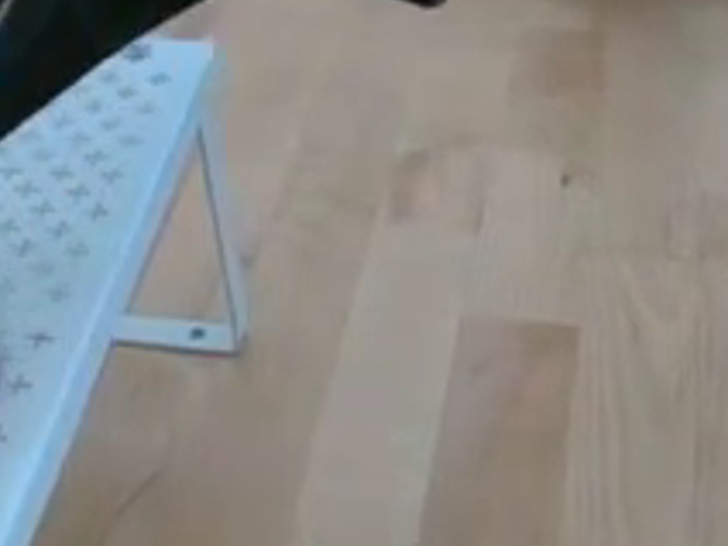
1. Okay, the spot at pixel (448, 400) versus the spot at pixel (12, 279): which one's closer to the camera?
Pretty sure it's the spot at pixel (12, 279).
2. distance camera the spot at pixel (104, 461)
Approximately 42.1 cm.
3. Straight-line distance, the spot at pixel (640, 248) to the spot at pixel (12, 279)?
Roughly 29.8 cm.
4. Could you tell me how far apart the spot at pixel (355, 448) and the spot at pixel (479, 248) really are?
The distance is about 12.3 cm.
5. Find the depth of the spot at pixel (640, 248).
About 50.0 cm from the camera.
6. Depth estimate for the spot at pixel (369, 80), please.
Roughly 59.9 cm from the viewpoint.
